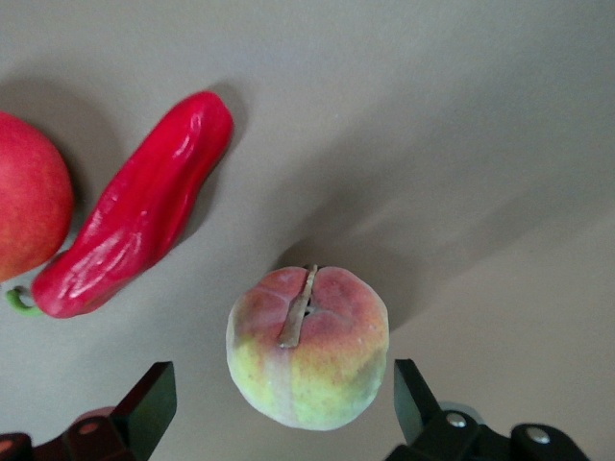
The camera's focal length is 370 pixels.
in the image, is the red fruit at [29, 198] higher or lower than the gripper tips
Higher
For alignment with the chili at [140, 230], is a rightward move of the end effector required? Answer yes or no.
No
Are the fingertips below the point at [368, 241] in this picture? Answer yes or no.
Yes
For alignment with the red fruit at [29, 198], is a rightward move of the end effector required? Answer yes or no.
No
